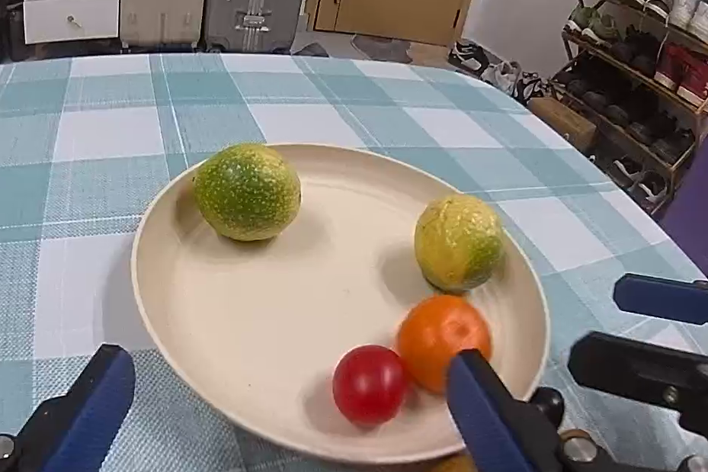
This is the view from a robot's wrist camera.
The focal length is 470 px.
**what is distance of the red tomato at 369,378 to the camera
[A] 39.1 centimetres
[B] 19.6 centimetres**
[B]

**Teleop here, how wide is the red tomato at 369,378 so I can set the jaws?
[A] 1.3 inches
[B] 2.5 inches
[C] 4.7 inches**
[A]

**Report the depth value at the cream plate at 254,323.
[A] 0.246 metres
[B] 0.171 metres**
[A]

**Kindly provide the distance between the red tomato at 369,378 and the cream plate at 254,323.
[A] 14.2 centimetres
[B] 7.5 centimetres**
[B]

